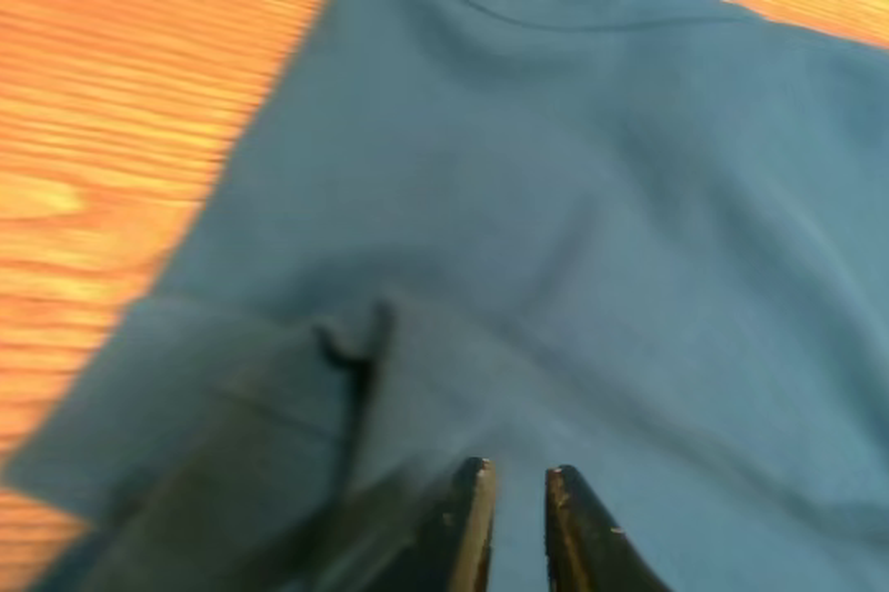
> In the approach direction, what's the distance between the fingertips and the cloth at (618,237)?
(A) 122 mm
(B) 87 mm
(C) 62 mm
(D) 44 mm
(A)
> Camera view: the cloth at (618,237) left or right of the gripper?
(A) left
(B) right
(B)
